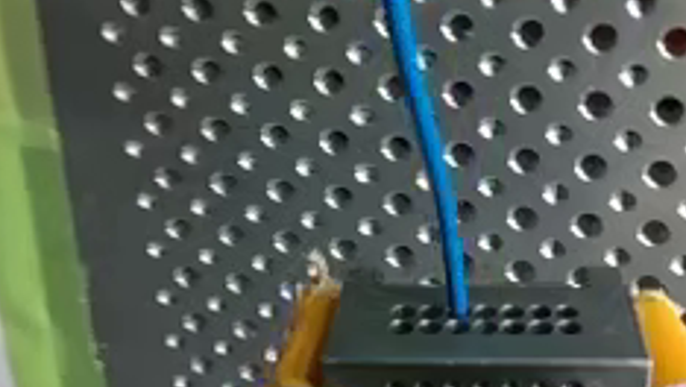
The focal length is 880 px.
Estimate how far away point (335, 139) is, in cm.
27.9
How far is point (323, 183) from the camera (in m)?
0.284
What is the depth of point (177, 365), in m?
0.339
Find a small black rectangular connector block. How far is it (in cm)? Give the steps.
Position in the image: (543, 347)
Opposite edges: (329, 338), (640, 338)
Apparent size = 640 - 329 = 311 px
True size ≈ 3.9 cm
Depth = focal length × true size / apparent size = 880 × 3.9 / 311 = 11.0 cm
